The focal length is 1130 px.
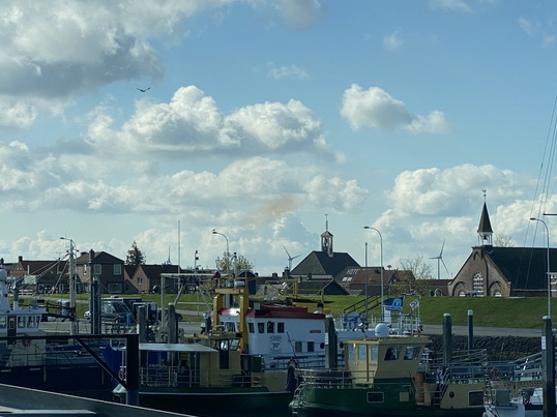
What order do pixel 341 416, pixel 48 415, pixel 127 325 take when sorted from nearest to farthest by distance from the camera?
pixel 48 415
pixel 341 416
pixel 127 325

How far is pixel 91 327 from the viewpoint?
167 ft

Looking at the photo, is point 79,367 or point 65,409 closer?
point 65,409

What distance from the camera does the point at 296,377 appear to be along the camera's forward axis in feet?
144

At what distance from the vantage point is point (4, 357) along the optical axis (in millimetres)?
39146

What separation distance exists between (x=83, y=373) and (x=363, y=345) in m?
10.1

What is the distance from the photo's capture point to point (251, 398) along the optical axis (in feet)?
138

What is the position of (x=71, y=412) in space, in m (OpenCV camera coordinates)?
(-1.00, 0.99, 5.45)

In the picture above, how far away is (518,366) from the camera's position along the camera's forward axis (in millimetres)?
51926

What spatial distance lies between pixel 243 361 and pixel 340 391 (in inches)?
208

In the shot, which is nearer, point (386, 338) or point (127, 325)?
point (386, 338)

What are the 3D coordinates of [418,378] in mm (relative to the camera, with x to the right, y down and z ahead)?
(5096, 6173, 41047)

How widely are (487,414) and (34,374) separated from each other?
1572 centimetres

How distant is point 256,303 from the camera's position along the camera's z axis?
45.5 metres

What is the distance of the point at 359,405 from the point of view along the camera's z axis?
129ft

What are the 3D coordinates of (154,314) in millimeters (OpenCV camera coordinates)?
(-7519, 6425, 68696)

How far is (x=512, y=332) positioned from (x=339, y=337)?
26.1 metres

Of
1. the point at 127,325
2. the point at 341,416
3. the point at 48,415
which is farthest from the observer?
the point at 127,325

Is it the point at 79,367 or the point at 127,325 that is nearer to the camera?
the point at 79,367

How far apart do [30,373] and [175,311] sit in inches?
337

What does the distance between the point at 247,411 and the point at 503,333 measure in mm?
32008

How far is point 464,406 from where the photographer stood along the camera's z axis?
4105 centimetres

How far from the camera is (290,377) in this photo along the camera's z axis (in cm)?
4366
